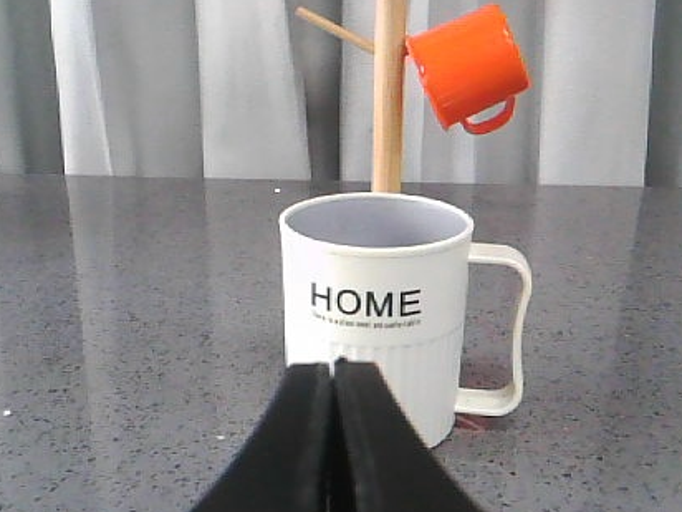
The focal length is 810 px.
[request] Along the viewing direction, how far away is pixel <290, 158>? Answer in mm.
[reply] 765 mm
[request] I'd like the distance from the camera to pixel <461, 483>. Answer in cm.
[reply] 33.7 cm
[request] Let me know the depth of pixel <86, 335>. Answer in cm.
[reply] 46.1 cm
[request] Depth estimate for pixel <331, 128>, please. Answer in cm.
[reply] 77.6 cm
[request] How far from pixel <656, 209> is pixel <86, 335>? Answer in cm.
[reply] 46.9 cm
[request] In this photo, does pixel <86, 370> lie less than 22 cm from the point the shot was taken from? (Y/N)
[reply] N
